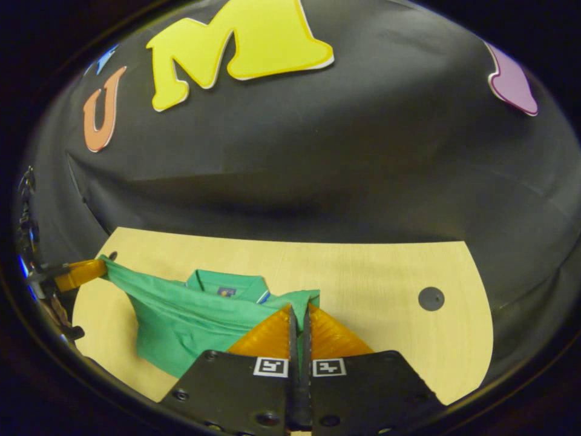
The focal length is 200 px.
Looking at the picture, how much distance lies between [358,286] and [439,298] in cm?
16.4

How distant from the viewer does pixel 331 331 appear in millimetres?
95

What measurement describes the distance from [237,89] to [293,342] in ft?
1.098

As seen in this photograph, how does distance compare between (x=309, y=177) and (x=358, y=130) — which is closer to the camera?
(x=358, y=130)

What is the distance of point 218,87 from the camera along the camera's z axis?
0.725ft

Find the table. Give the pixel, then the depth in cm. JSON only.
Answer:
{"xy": [374, 290], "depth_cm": 29.3}

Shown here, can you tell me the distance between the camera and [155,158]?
0.345 m

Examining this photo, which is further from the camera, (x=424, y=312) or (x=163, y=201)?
(x=163, y=201)

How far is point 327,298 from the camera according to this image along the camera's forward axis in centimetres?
29.7

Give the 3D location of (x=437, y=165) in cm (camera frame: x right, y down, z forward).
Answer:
(23.0, -9.7, 23.2)

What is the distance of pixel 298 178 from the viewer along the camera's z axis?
1.060ft

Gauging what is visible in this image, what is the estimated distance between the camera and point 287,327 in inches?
4.07

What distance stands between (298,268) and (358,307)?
140mm

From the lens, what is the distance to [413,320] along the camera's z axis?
229 mm

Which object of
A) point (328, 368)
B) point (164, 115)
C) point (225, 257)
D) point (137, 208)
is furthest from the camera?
point (137, 208)

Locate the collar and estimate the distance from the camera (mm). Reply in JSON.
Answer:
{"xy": [229, 286], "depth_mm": 333}

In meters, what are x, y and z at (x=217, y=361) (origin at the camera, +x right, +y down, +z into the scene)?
(-0.033, 0.070, 0.057)

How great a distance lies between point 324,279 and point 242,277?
0.497 ft

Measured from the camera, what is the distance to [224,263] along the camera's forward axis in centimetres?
38.7

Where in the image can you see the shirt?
(180,318)
